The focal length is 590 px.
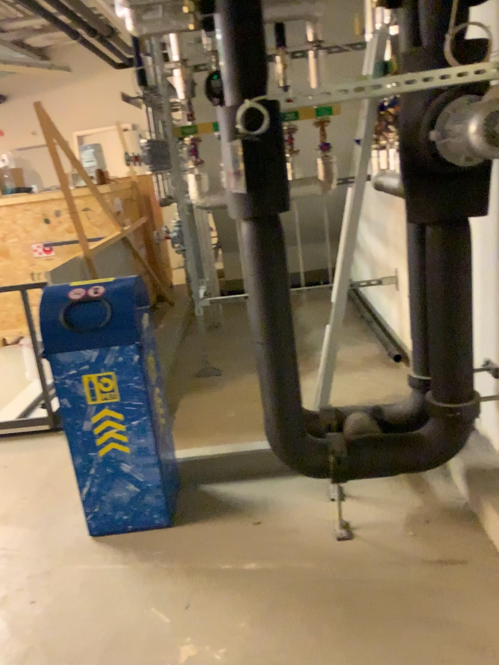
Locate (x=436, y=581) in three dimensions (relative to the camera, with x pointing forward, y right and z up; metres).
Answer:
(2.05, 0.65, -0.87)

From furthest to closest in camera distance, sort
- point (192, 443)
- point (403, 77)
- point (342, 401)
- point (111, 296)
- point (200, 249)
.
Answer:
1. point (200, 249)
2. point (342, 401)
3. point (192, 443)
4. point (111, 296)
5. point (403, 77)

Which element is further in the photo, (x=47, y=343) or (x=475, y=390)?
(x=475, y=390)

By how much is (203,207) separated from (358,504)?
2.32m

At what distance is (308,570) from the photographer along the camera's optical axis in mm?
2184

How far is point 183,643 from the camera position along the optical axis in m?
1.92

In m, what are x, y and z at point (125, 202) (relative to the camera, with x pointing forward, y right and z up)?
(4.71, -1.00, 1.05)

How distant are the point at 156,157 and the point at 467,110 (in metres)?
2.68

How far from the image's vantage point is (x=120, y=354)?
7.64ft

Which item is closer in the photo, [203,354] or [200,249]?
[200,249]

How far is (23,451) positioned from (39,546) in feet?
3.41

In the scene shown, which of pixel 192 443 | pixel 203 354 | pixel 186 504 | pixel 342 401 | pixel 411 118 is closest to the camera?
pixel 411 118

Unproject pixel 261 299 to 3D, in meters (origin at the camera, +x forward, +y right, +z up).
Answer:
(2.03, 0.04, 0.12)

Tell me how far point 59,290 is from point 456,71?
5.27 feet

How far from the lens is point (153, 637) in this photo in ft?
6.42

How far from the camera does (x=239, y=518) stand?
101 inches

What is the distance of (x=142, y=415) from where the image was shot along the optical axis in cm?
239

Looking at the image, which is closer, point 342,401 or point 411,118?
point 411,118

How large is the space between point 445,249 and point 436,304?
22 cm

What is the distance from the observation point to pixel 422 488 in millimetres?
2557

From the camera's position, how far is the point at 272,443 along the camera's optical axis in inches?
88.6

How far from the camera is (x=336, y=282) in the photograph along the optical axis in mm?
2865

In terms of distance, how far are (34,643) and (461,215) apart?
6.69 feet
